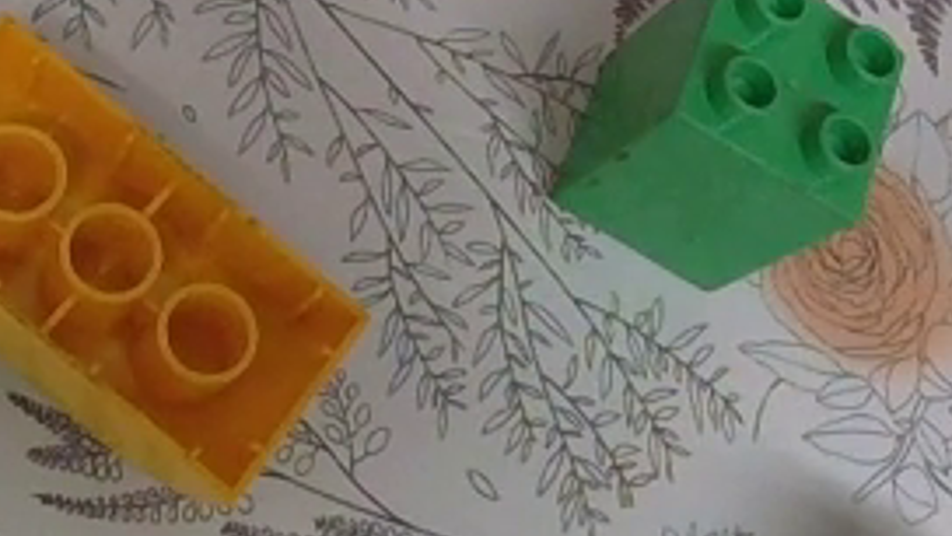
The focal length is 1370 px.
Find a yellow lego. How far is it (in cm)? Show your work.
Location: (145, 303)
Endpoints: (14, 364), (181, 161)
Size in the image = sqrt((181 - 14)^2 + (364 - 161)^2) = 263 px
Physical size: about 3.4 cm
Distance from the camera = focal length * physical size / size in the image = 1370 * 3.4 / 263 = 17.7 cm
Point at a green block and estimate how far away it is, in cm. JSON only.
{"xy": [736, 117], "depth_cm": 18.7}
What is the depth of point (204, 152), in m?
0.209
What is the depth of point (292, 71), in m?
0.217
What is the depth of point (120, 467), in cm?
18.8
